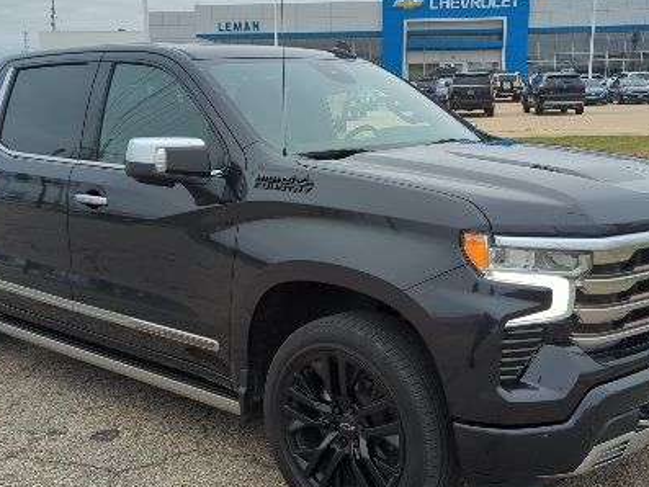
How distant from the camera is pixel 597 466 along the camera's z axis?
2.90 meters

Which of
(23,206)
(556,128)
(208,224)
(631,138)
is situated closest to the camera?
(208,224)

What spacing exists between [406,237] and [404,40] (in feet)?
215

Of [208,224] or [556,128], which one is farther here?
[556,128]

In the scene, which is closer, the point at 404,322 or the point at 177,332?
the point at 404,322

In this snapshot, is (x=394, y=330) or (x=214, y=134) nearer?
(x=394, y=330)

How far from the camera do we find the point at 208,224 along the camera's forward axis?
11.6 feet

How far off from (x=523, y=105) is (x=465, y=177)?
36.4 metres

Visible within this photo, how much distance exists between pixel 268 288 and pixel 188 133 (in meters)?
0.88

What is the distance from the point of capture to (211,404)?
370cm

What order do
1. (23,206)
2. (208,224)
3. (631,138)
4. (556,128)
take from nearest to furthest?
1. (208,224)
2. (23,206)
3. (631,138)
4. (556,128)

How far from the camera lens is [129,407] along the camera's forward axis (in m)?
4.49

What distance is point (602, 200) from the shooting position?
116 inches

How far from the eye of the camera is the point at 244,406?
3576 millimetres

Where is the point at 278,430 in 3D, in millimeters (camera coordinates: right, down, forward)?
(-179, 731, 3394)

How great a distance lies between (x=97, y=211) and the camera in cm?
401

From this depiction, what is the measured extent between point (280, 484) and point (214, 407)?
22.9 inches

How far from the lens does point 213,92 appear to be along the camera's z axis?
3765mm

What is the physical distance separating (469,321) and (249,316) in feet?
3.30

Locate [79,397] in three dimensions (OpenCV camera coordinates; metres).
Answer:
(-1.31, 0.83, 4.64)

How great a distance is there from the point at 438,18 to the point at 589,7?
1354 centimetres

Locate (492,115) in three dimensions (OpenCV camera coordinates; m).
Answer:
(6.35, -4.84, 33.19)

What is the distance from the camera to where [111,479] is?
369 centimetres
